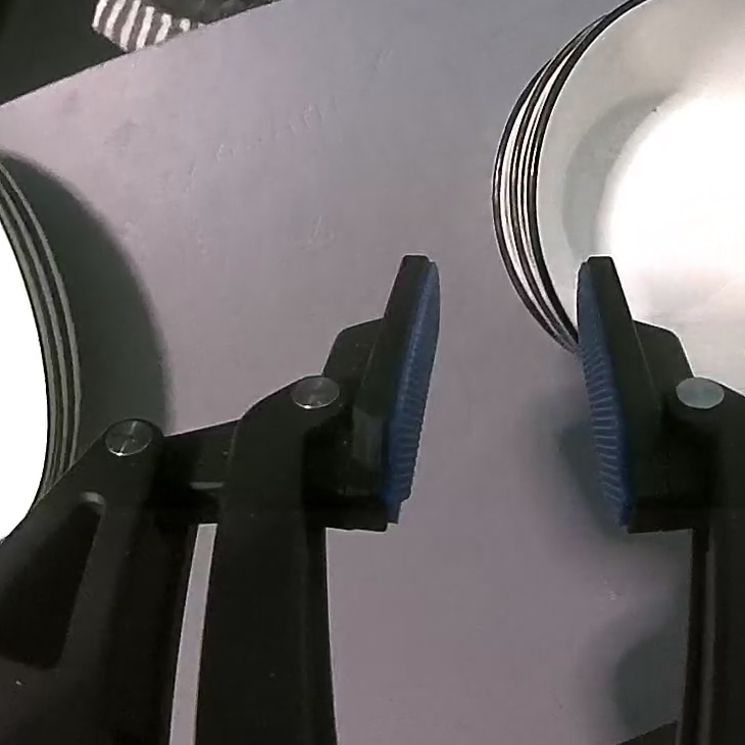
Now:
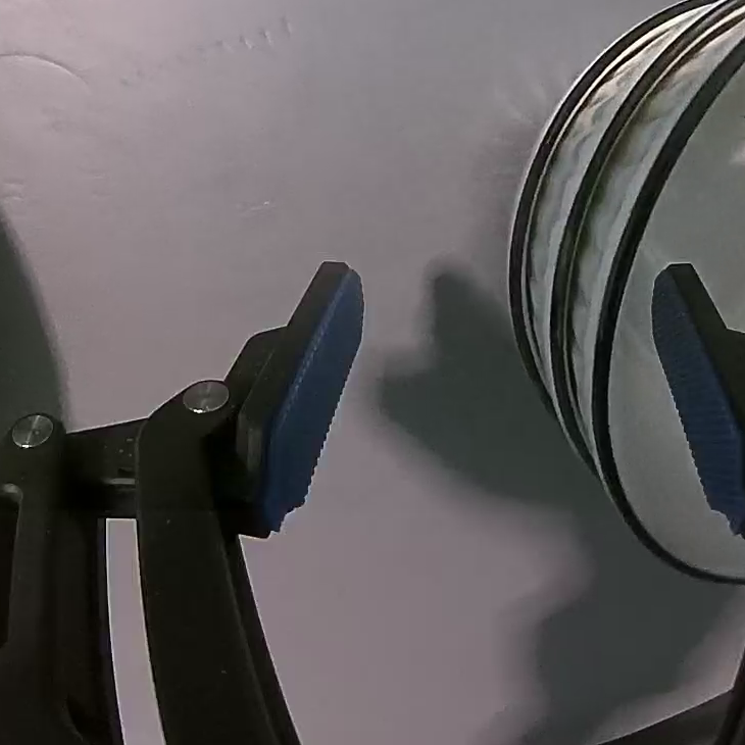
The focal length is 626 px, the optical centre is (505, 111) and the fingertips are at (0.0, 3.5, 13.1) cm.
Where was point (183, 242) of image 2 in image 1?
[270, 267]
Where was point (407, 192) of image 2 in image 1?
[441, 219]
